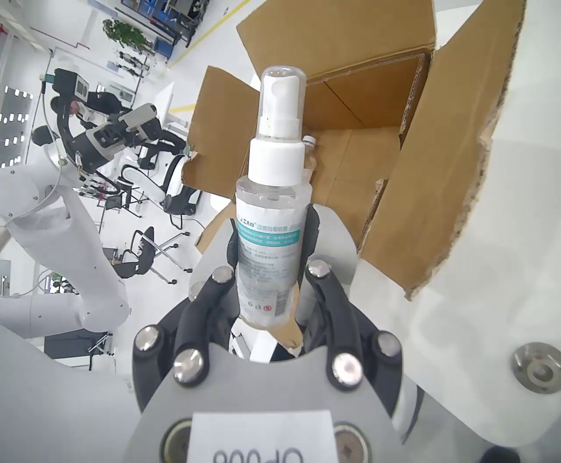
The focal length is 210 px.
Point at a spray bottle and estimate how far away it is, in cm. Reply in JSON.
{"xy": [273, 198], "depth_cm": 9.6}
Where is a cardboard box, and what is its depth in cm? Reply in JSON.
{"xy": [423, 113], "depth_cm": 16.9}
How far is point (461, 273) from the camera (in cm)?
27.2
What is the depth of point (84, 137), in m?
0.31
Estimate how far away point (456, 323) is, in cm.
26.6
